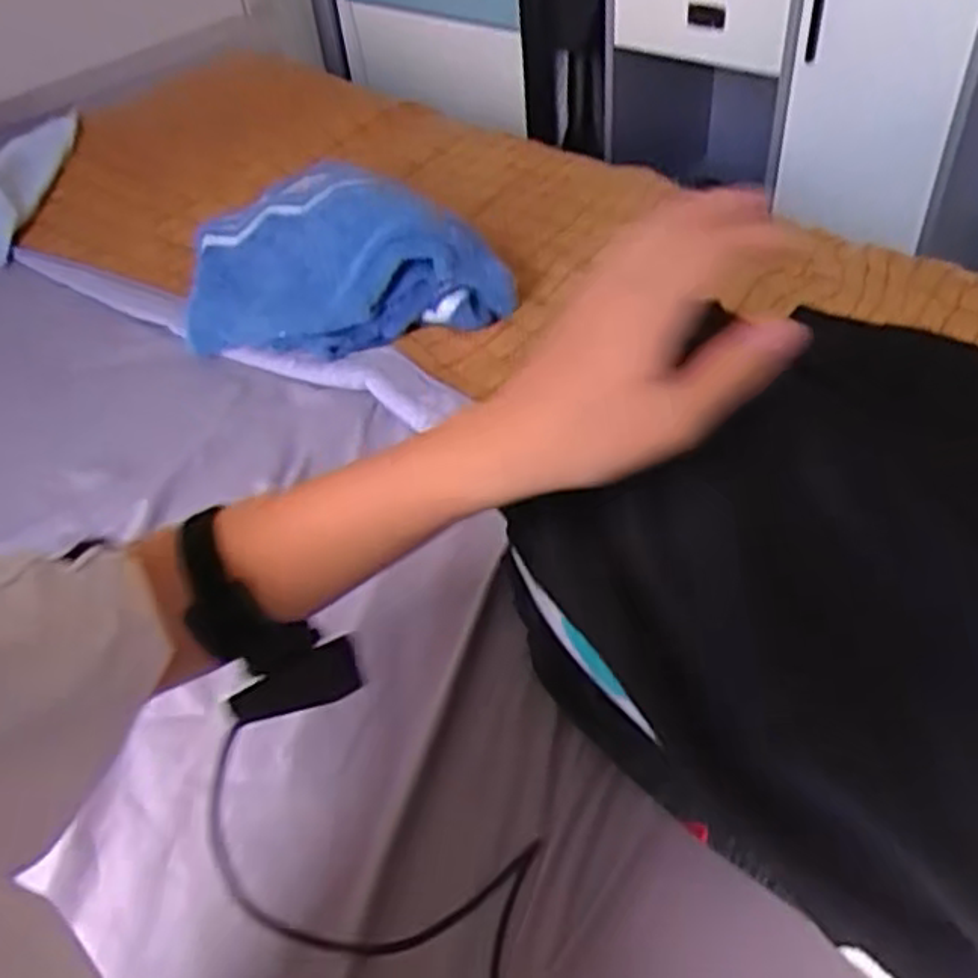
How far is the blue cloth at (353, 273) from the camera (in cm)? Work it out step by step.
Opposite edges: (188, 291), (517, 291)
Physical size ~ 38.2 cm
Size in pixels = 517 - 188 = 329 px
Focal length ~ 890 px
Distance = focal length * physical size / size in pixels = 890 * 38.2 / 329 = 103.3 cm
